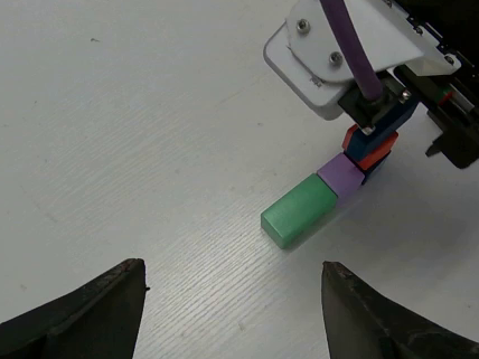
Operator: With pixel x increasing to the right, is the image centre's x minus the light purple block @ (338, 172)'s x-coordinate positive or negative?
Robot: negative
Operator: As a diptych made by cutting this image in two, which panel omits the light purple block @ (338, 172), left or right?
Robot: left
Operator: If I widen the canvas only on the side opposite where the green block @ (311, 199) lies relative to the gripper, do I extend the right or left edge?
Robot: left
